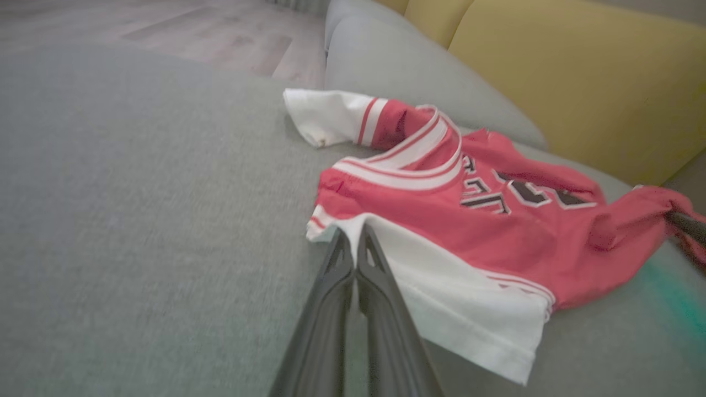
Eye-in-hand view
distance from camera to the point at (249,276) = 14.7 cm
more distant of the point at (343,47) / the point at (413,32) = The point at (413,32)
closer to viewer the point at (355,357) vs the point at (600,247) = The point at (355,357)
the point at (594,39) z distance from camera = 65.3 cm
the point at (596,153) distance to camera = 63.1 cm
